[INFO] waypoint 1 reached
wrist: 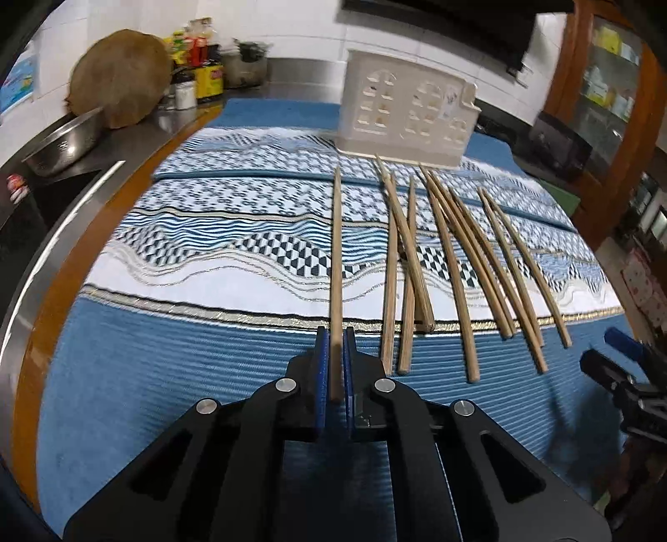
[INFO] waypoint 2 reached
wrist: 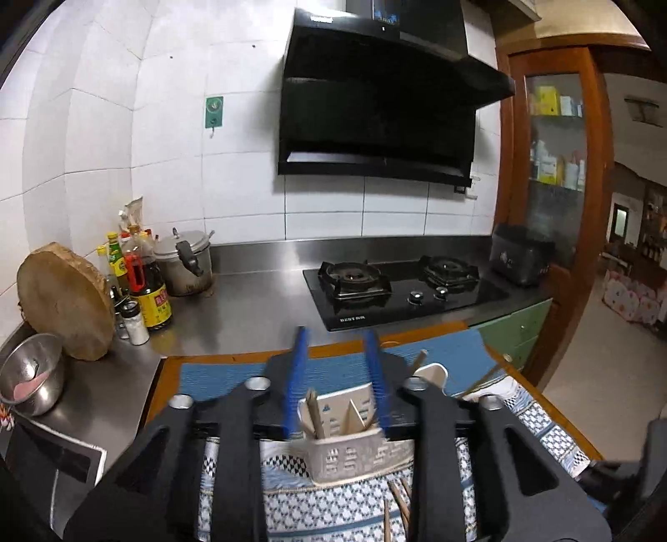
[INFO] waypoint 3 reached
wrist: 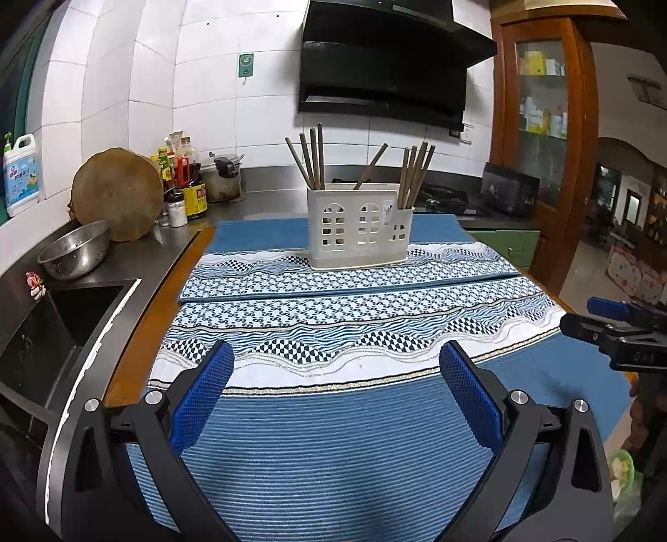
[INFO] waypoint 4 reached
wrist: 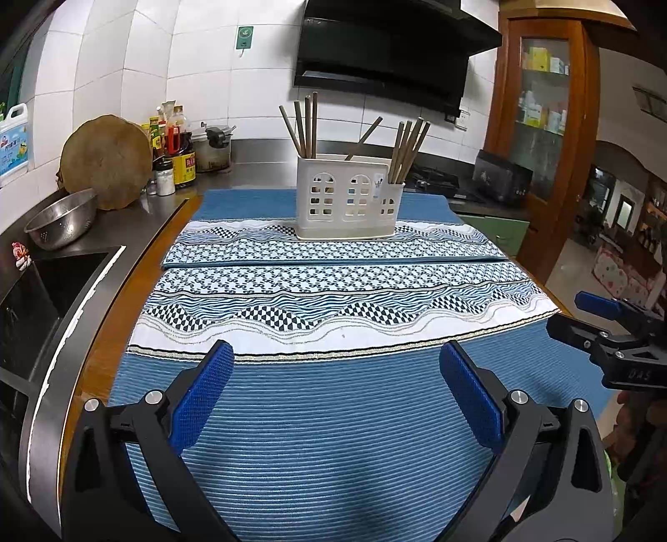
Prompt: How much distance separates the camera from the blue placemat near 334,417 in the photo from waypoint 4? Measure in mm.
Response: 197mm

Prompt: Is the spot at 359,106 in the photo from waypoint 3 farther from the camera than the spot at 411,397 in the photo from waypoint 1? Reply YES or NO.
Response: YES

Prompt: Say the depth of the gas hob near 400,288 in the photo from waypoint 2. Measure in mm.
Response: 910mm

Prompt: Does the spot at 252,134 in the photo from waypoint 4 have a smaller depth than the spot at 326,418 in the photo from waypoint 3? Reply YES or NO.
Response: NO

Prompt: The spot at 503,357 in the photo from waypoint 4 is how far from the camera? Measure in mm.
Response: 261mm

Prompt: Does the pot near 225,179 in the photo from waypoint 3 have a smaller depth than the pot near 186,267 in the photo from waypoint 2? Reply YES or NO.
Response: NO

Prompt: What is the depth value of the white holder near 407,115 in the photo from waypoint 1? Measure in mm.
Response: 270mm

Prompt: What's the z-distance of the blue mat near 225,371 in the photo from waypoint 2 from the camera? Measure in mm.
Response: 444mm

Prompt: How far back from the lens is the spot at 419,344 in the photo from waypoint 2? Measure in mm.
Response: 537mm

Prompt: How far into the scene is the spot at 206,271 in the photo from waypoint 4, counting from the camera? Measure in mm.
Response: 344mm

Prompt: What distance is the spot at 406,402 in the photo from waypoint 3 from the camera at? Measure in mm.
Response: 230mm

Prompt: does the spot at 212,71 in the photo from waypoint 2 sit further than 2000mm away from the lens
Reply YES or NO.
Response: NO

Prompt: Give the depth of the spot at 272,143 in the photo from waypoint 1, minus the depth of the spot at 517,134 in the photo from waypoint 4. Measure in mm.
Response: -783mm

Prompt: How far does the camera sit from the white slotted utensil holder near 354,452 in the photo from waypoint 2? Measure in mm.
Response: 233mm

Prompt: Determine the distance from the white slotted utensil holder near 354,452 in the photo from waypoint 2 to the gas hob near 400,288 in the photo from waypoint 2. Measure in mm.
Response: 722mm

